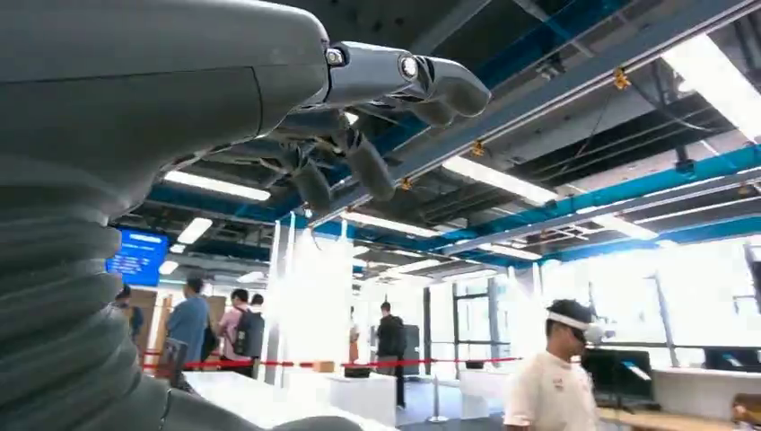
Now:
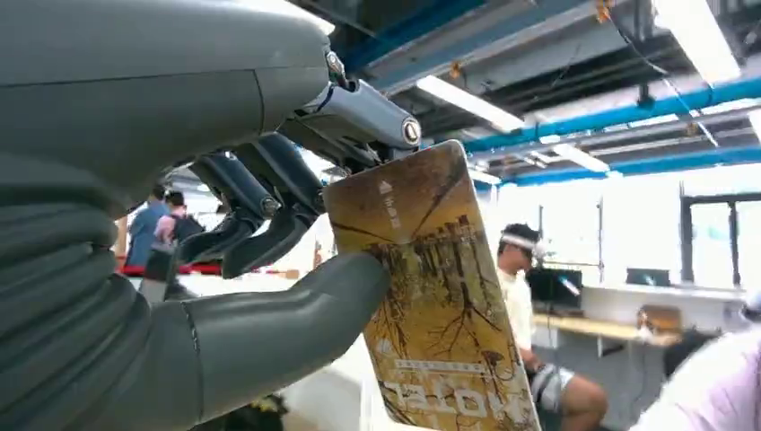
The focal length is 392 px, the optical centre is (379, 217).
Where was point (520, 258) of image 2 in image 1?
[573, 341]
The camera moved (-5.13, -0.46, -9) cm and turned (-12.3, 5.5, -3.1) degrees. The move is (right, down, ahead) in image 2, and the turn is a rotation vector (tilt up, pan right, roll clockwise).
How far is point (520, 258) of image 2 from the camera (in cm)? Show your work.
Same point in image 1: (573, 341)
Lens distortion: small
Corrected for the turn = (573, 341) rotated by (12.3, -5.5, 3.1) degrees = (517, 258)
Parallax in x = 517 − 520 = -3 px, too small to triangulate
Depth ≈ 218.2 cm
